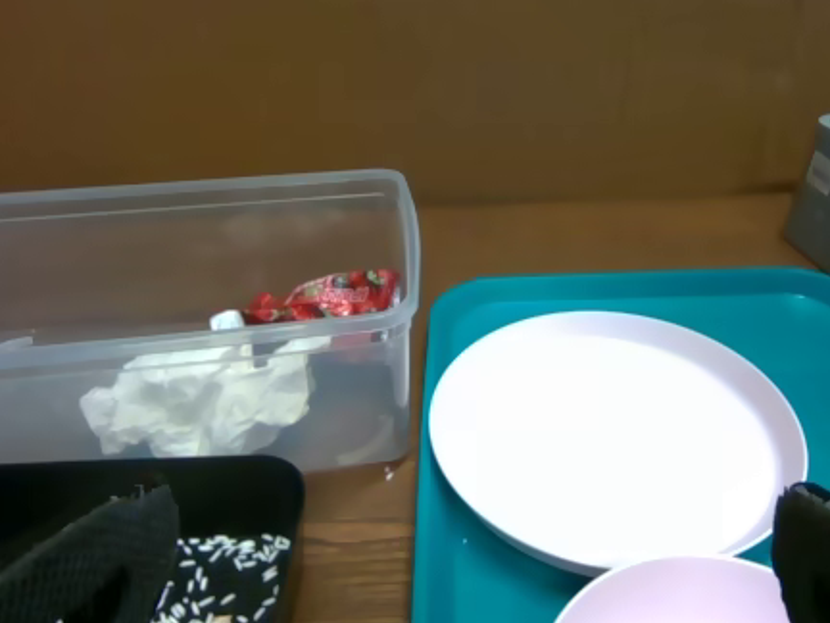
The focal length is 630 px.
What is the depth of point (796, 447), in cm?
30.2
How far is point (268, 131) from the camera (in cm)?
58.3
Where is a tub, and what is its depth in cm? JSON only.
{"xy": [150, 227], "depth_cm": 41.4}
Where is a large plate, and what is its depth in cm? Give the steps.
Location: (610, 427)
Edges: (438, 464), (791, 410)
Size in the image = sqrt((791 - 438)**2 + (464 - 410)**2) = 357 px
Actual size ~ 18.3 cm
Depth = focal length * actual size / size in the image = 630 * 18.3 / 357 = 32.3 cm
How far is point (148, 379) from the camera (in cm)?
26.8
